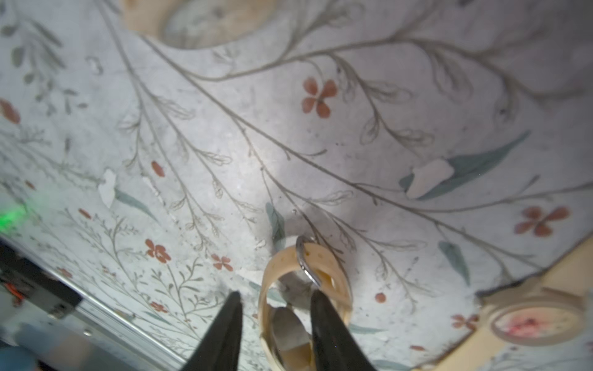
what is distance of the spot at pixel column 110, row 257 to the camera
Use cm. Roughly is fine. 16 cm
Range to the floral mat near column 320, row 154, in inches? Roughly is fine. 3 in
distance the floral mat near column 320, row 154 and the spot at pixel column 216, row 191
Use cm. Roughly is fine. 5 cm
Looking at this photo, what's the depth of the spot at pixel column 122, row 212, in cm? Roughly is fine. 13 cm
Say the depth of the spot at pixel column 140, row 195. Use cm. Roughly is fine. 12 cm
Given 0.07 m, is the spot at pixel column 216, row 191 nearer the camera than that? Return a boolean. False
